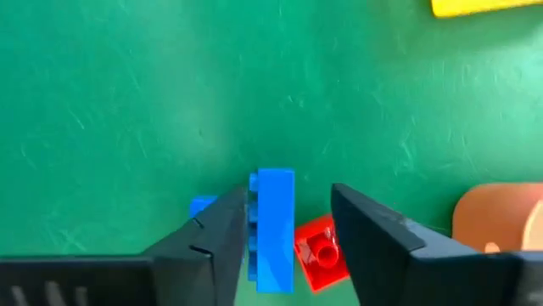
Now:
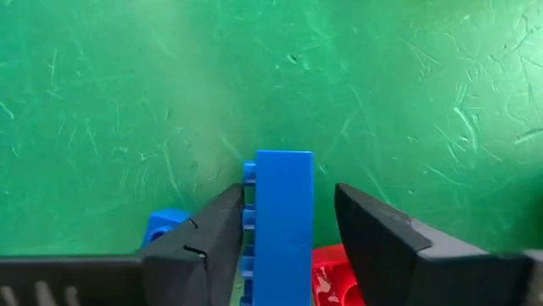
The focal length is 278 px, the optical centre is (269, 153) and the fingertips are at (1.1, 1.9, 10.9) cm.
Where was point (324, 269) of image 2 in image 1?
[305, 240]
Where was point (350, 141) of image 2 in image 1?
[327, 157]
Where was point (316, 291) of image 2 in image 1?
[300, 258]
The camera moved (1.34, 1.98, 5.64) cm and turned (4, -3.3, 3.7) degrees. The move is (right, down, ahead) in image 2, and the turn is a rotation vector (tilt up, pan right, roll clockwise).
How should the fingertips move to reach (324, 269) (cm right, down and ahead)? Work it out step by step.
In image 1: (305, 240)
Lens distortion: small
Corrected for the turn = (305, 240) rotated by (-4, 3.3, -3.7) degrees = (329, 260)
Disparity in y = 260 − 269 = -9 px, too small to triangulate
Depth ≈ 11.3 cm
Right of the camera = (x − centre x) × depth ÷ focal length = (324 − 269) × 11.3 ÷ 278 = 2.2 cm
Down from the camera = (y − centre y) × depth ÷ focal length = (269 − 153) × 11.3 ÷ 278 = 4.7 cm
Offset = (right, down, depth) − fingertips = (2.2, 4.7, 11.3) − (1.1, 1.9, 10.9) = (1.1, 2.8, 0.4) cm
Between the fingers? no
